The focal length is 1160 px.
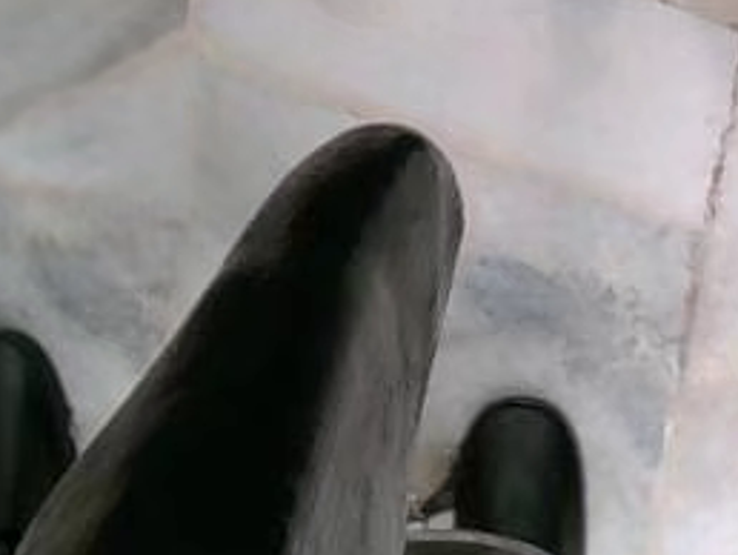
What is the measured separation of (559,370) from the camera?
616 millimetres

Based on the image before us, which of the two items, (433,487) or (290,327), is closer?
(290,327)

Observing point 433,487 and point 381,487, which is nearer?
point 381,487

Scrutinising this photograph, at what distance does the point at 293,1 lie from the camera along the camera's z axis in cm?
62.7

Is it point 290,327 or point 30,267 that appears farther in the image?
point 30,267

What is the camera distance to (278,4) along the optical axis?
0.628 m

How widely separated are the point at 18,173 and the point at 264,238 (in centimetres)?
61.1

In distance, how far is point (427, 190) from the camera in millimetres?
95

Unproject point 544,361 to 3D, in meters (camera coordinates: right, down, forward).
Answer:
(0.093, 0.045, 0.617)

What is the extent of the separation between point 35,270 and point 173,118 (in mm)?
111

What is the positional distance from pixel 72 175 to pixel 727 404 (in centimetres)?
37.3

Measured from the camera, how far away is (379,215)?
0.273 feet

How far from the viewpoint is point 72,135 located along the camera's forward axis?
656 millimetres

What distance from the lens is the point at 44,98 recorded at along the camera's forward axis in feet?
2.155

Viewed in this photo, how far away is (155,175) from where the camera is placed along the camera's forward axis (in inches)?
25.55

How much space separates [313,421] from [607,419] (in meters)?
0.570

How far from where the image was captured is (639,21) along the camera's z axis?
593 millimetres

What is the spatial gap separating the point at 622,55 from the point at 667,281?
12.2cm

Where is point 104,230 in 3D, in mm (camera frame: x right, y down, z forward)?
(-141, -27, 656)

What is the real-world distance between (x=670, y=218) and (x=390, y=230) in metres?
0.540

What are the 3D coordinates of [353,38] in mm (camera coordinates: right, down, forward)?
(-8, -128, 621)
